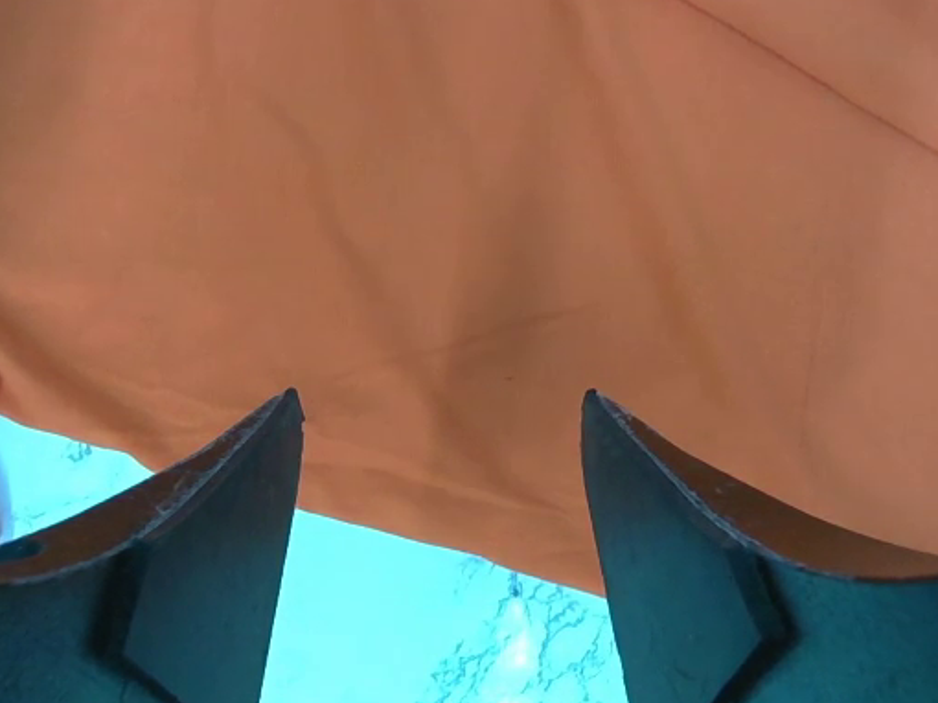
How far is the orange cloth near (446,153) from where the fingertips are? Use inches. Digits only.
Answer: 4.7
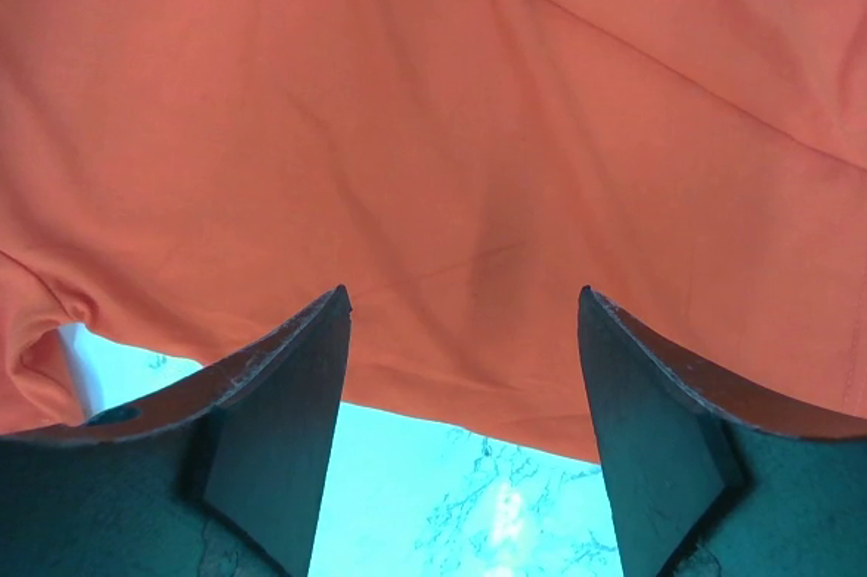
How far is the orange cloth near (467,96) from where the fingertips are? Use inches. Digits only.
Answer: 5.8
